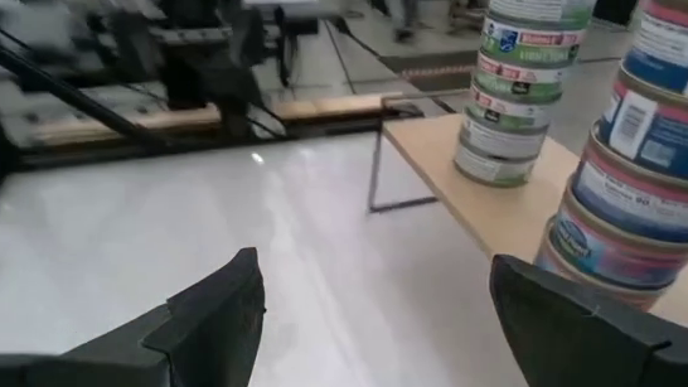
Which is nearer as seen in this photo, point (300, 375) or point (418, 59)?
point (300, 375)

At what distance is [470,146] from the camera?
41.4 cm

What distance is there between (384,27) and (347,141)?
176.74 inches

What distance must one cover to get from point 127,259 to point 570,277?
0.492m

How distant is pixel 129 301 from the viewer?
0.461 meters

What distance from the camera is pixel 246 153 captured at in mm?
739

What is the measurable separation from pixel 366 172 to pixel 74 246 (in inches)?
17.38

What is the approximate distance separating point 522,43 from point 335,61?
11.845 ft

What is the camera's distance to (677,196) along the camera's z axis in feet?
0.702

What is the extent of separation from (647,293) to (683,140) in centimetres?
10.9

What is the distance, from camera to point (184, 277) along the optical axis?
0.494 meters

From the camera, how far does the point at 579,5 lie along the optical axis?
316 millimetres

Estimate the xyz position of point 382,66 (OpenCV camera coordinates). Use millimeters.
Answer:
(351, -1160, 3749)

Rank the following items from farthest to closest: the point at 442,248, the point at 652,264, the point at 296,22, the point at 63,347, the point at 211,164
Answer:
1. the point at 296,22
2. the point at 211,164
3. the point at 442,248
4. the point at 63,347
5. the point at 652,264

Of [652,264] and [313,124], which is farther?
[313,124]

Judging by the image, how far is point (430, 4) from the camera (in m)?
4.865

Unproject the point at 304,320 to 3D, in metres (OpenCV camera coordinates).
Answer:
(-0.044, 0.142, 0.452)

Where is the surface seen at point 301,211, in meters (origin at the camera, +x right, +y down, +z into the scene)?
(-0.063, 0.027, 0.611)

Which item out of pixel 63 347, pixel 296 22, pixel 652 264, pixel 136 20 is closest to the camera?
pixel 652 264

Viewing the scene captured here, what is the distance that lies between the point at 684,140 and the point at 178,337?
9.61 inches

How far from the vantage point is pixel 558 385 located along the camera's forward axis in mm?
78

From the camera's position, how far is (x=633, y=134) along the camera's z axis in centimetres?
21.8

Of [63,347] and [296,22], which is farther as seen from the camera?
[296,22]
